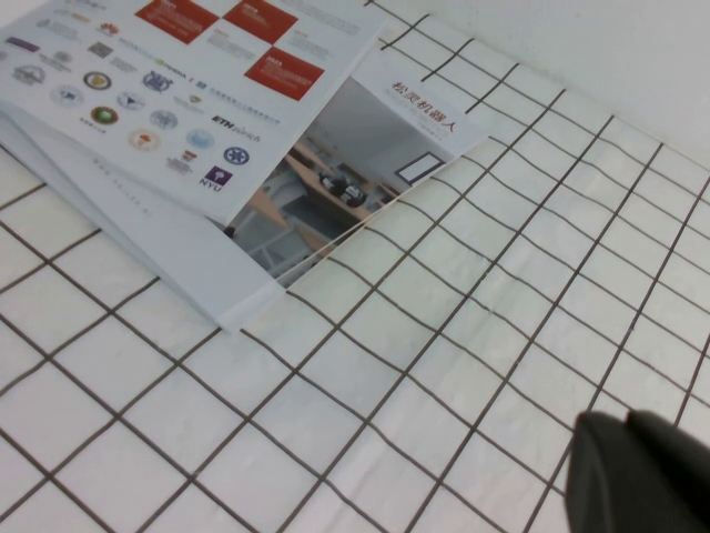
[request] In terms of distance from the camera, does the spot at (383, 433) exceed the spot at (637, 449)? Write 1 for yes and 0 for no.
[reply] 1
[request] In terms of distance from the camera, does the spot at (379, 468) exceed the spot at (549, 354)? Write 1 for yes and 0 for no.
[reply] 0
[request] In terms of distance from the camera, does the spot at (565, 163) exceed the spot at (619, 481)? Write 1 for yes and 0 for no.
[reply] 1
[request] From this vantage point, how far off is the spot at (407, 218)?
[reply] 458 millimetres
